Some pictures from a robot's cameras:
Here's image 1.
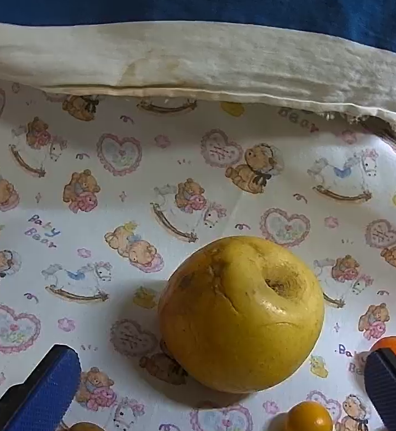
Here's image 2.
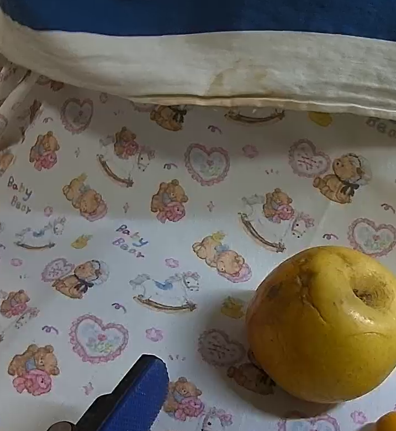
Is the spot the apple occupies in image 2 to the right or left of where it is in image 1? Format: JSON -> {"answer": "right"}
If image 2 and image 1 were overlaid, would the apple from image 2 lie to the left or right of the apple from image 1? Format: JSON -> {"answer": "right"}
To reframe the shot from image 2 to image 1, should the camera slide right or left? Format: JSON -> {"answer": "right"}
